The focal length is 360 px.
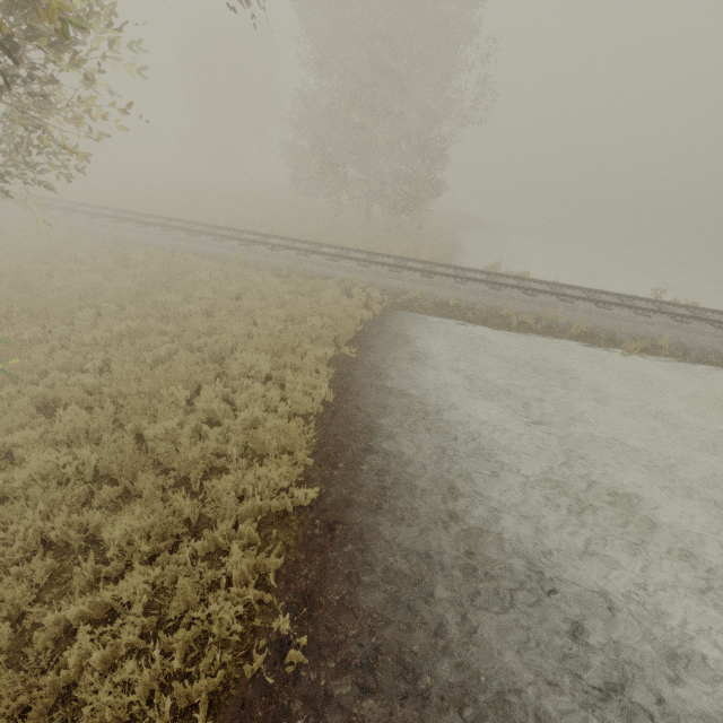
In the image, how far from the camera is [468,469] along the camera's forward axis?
23.1 feet

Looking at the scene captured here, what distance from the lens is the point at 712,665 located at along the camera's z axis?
466cm

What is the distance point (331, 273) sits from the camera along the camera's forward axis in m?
14.9

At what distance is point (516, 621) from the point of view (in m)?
4.77

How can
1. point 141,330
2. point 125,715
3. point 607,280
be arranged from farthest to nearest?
point 607,280 > point 141,330 > point 125,715

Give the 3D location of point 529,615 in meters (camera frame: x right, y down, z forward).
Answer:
(2.26, 3.42, 4.87)

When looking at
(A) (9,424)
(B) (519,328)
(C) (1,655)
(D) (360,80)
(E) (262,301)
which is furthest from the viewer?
(D) (360,80)

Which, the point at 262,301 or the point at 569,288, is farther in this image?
the point at 569,288

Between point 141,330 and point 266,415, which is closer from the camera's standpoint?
point 266,415

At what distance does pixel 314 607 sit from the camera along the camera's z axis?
458cm

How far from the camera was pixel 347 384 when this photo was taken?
898 centimetres

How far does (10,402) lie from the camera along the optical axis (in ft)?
21.5

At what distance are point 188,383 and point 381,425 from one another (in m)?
4.23

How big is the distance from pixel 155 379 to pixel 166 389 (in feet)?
1.01

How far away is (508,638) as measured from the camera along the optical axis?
4.58 metres

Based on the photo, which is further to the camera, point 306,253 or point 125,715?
point 306,253

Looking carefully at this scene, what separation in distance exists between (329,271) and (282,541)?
38.4 ft

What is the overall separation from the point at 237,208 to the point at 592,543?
91.4 feet

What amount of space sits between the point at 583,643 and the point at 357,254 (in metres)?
15.7

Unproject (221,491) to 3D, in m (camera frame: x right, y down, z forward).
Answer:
(-2.09, 1.96, 5.42)

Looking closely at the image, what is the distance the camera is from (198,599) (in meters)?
4.19

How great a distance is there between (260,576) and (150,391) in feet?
15.6

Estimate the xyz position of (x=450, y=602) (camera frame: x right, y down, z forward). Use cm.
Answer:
(119, 324, 486)
